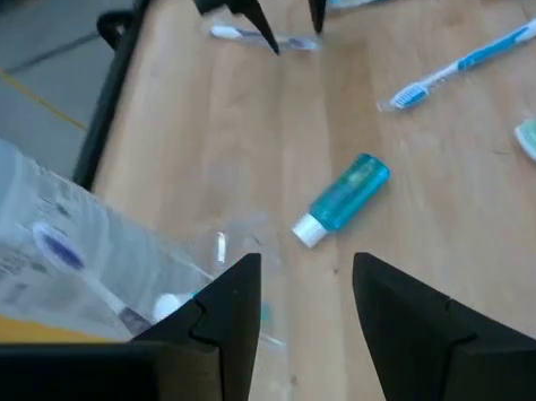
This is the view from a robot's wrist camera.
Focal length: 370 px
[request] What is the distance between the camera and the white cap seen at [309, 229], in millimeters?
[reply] About 291mm.
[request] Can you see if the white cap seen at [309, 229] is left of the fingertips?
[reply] Nope
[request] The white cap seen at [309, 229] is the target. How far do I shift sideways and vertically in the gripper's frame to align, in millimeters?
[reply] 20mm right, 65mm down.
